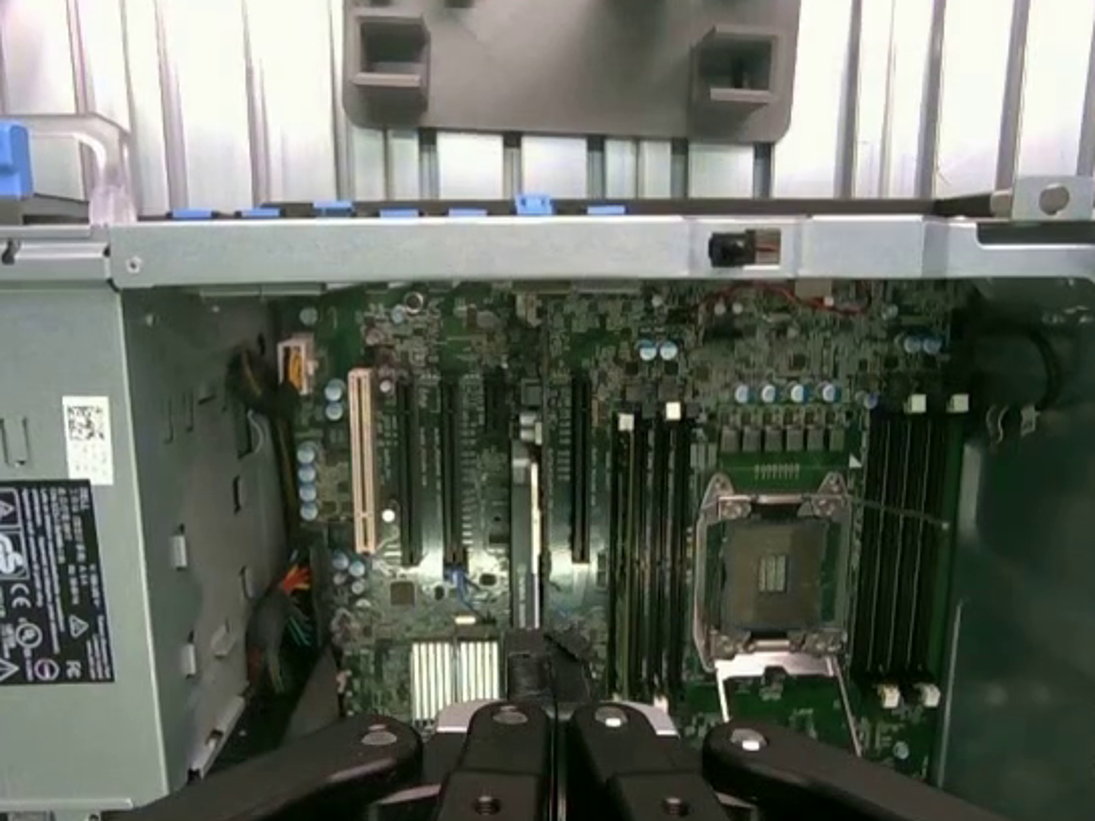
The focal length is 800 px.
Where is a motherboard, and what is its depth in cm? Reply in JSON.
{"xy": [685, 477], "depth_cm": 37.8}
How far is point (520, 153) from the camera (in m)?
0.38
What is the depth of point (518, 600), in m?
0.39
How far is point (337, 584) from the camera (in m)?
0.38
